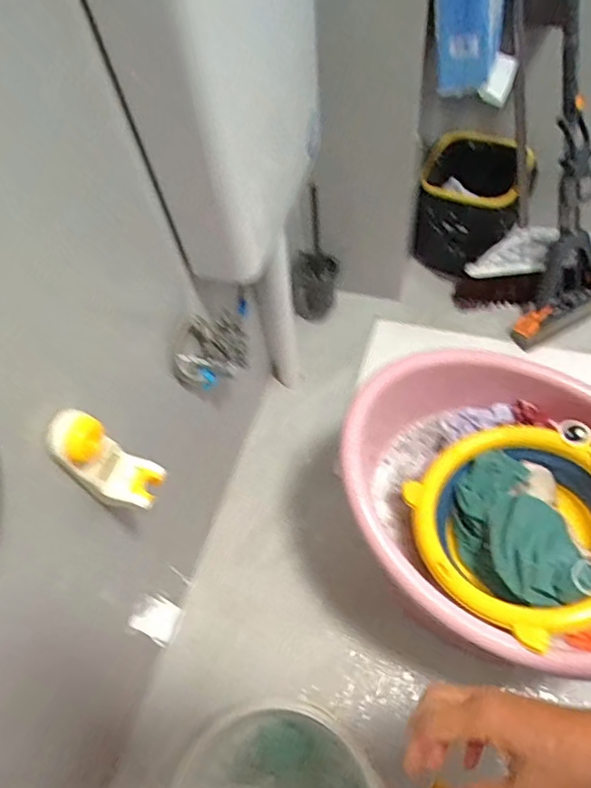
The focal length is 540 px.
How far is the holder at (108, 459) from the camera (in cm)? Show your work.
Opposite edges: (49, 423), (154, 500)
Actual size across the line of sight ≈ 15.0 cm
Size in pixels = sqrt((154 - 49)^2 + (500 - 423)^2) = 130 px
Distance = focal length * actual size / size in pixels = 540 * 15.0 / 130 = 62.3 cm
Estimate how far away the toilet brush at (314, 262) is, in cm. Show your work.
Opposite edges: (315, 184), (315, 322)
Actual size across the line of sight ≈ 31.8 cm
Size in pixels = 322 - 184 = 138 px
Distance = focal length * actual size / size in pixels = 540 * 31.8 / 138 = 124.4 cm
